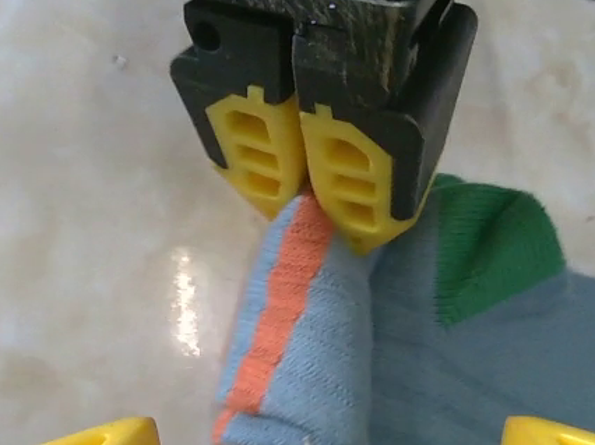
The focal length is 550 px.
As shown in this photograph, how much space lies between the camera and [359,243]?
0.14 meters

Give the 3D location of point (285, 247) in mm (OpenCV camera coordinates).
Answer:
(-3, 6, 138)

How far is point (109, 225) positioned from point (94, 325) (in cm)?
3.0

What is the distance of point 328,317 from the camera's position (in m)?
0.13

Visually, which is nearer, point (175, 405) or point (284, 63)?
point (284, 63)

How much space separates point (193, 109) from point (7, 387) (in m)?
0.09

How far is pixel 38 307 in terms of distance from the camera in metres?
0.16

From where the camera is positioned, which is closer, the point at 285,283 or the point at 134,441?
the point at 134,441

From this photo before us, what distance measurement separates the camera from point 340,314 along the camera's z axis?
132 millimetres

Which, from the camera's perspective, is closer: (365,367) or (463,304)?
(365,367)

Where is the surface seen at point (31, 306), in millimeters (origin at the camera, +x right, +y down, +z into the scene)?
(-74, 23, 156)

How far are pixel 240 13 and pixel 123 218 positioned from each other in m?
0.09

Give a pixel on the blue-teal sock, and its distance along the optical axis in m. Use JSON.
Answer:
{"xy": [537, 345], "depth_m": 0.178}

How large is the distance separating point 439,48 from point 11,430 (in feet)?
0.47

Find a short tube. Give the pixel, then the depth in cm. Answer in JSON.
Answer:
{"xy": [299, 359], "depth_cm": 12.6}

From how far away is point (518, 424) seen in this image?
0.09 metres

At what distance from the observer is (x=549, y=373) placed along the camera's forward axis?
0.580 feet

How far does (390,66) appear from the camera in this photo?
8.9 centimetres

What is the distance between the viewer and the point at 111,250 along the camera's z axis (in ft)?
0.54
